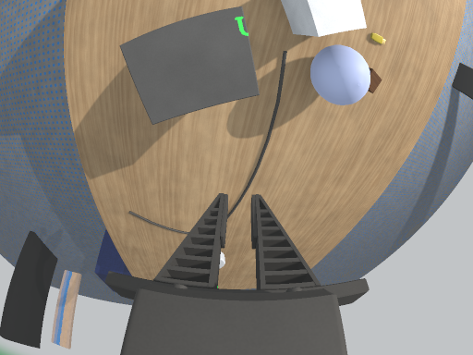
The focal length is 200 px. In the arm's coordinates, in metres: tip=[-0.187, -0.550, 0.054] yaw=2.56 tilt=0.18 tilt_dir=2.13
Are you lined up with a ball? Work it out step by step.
Ball: at (340, 75)
Where the gripper would land: (221, 105)
Offset right in the image ≈ 0.104 m
Offset up in the image ≈ 0.055 m
Image right, in the arm's axes = (cos(yaw), sin(yaw)) = (cos(2.56), sin(2.56)) = (-0.836, 0.549)
Image up, in the arm's axes = (-sin(yaw), cos(yaw)) = (-0.549, -0.836)
Move = offset right × image right + offset up × image up = 0.104 × (-0.836, 0.549) + 0.055 × (-0.549, -0.836) = (-0.117, 0.011) m
Goal = tip + move = (-0.187, -0.550) + (-0.117, 0.011) = (-0.304, -0.539) m
Distance to move = √((-0.117)² + 0.011²) = 0.118 m
Lined up (within 0.02 m)? 0.118 ≥ 0.02, so no
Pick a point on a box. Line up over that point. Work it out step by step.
Box: at (192, 64)
Where the gripper would land: (221, 105)
Offset right in the image ≈ -0.022 m
Offset up in the image ≈ 0.063 m
Image right, in the arm's axes = (cos(yaw), sin(yaw)) = (cos(2.56), sin(2.56)) = (-0.836, 0.549)
Image up, in the arm's axes = (-sin(yaw), cos(yaw)) = (-0.549, -0.836)
Move = offset right × image right + offset up × image up = -0.022 × (-0.836, 0.549) + 0.063 × (-0.549, -0.836) = (-0.016, -0.065) m
Goal = tip + move = (-0.187, -0.550) + (-0.016, -0.065) = (-0.203, -0.615) m
Distance to move = √((-0.016)² + (-0.065)²) = 0.067 m
Lined up before the move (within 0.02 m)? 0.067 ≥ 0.02, so no
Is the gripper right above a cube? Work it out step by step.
Cube: at (323, 16)
Where the gripper would land: (221, 105)
Offset right in the image ≈ 0.081 m
Offset up in the image ≈ 0.107 m
Image right, in the arm's axes = (cos(yaw), sin(yaw)) = (cos(2.56), sin(2.56)) = (-0.836, 0.549)
Image up, in the arm's axes = (-sin(yaw), cos(yaw)) = (-0.549, -0.836)
Move = offset right × image right + offset up × image up = 0.081 × (-0.836, 0.549) + 0.107 × (-0.549, -0.836) = (-0.126, -0.045) m
Goal = tip + move = (-0.187, -0.550) + (-0.126, -0.045) = (-0.313, -0.595) m
Distance to move = √((-0.126)² + (-0.045)²) = 0.134 m
Lined up (within 0.02 m)? 0.134 ≥ 0.02, so no
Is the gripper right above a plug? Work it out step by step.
Plug: at (378, 38)
Where the gripper would land: (221, 105)
Offset right in the image ≈ 0.198 m
Offset up in the image ≈ 0.110 m
Image right, in the arm's axes = (cos(yaw), sin(yaw)) = (cos(2.56), sin(2.56)) = (-0.836, 0.549)
Image up, in the arm's axes = (-sin(yaw), cos(yaw)) = (-0.549, -0.836)
Move = offset right × image right + offset up × image up = 0.198 × (-0.836, 0.549) + 0.110 × (-0.549, -0.836) = (-0.226, 0.017) m
Goal = tip + move = (-0.187, -0.550) + (-0.226, 0.017) = (-0.413, -0.533) m
Distance to move = √((-0.226)² + 0.017²) = 0.227 m
Lined up (within 0.02 m)? 0.227 ≥ 0.02, so no
